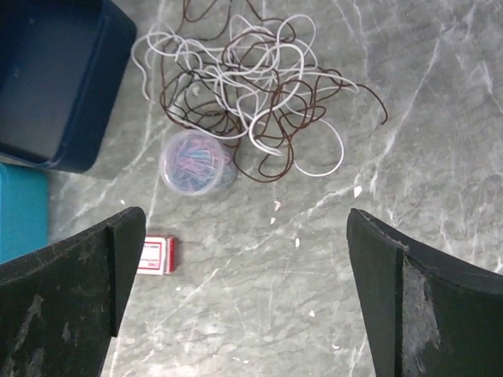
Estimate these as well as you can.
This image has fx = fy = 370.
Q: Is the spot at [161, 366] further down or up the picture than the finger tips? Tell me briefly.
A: The spot at [161, 366] is further down in the picture.
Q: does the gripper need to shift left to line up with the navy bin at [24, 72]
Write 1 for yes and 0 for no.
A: 1
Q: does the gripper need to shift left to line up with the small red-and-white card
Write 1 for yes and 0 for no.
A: 1
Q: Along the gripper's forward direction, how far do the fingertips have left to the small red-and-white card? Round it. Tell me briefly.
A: 4 inches more.
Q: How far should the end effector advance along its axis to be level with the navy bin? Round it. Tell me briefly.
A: Estimated 11 inches.
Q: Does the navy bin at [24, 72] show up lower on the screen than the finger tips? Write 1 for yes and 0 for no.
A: 0.
